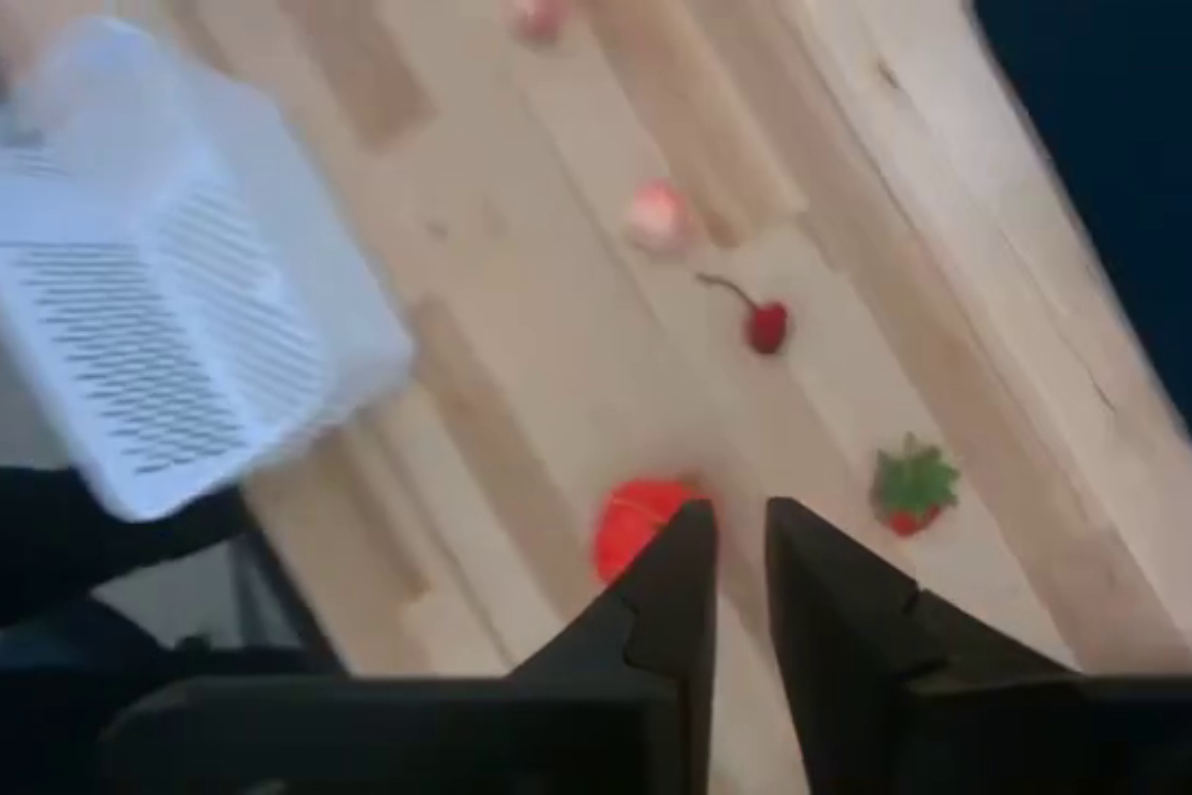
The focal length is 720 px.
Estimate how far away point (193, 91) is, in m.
0.32
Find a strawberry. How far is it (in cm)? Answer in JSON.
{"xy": [912, 482], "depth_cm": 33.0}
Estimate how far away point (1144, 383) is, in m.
0.30
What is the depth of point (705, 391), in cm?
35.3
